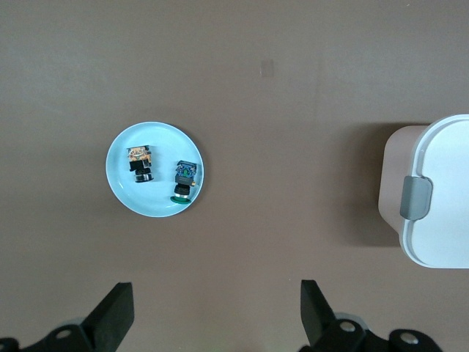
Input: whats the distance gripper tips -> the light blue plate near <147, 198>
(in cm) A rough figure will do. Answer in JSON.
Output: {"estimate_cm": 43}
